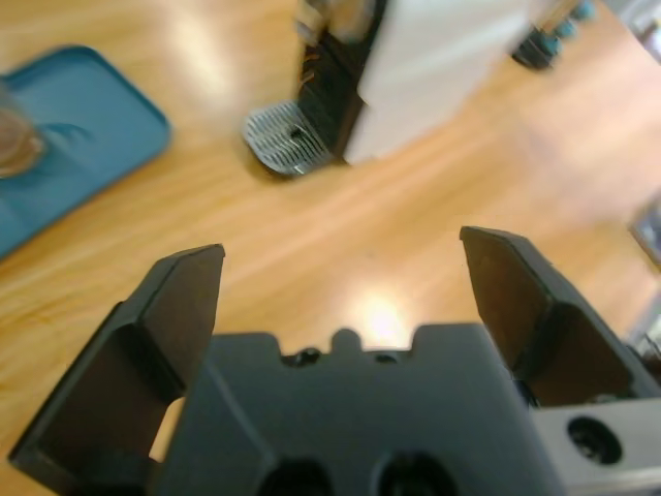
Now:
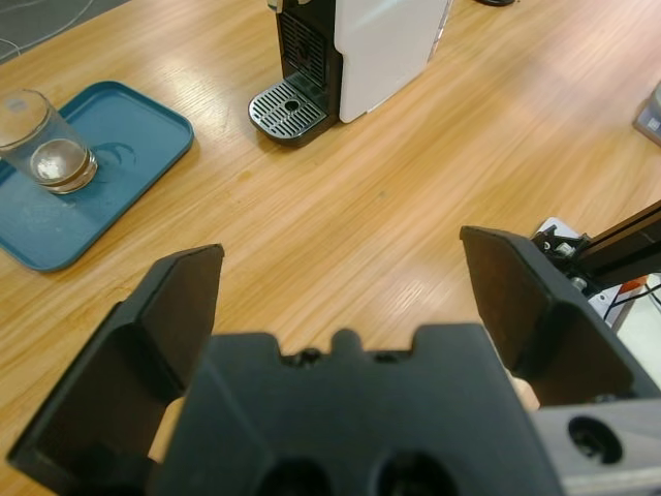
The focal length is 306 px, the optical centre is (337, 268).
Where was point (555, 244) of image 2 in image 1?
hidden
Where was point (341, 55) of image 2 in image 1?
[364, 102]
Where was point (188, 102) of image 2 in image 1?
[171, 97]
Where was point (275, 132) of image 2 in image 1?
[267, 158]
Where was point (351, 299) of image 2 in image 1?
hidden
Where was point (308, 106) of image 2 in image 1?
[311, 138]
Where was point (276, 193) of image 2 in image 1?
[253, 230]
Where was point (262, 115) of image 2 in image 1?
[257, 135]
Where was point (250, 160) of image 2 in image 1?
[232, 183]
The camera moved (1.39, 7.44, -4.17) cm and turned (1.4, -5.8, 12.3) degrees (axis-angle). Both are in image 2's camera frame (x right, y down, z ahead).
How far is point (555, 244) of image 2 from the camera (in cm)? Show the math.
Match in image 1: hidden, so can't triangulate
Estimated depth ~ 33.6 cm
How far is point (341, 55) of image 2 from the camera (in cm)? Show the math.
Match in image 1: (364, 102)
Lens distortion: small
With the camera's turn undone = (364, 102) rotated by (-1.4, 5.8, -12.3) degrees = (360, 105)
Shift in y = 105 - 55 = 50 px
Pixels from centre = 105 - 268 = -163 px
Depth = (focal length * move down - pixels from centre * move ahead) / shift = (306 * 7.44 - (-163) * (-4.17)) / 50 = (2276.64 - 679.71) / 50 = 1596.93 / 50 = 31.9 cm
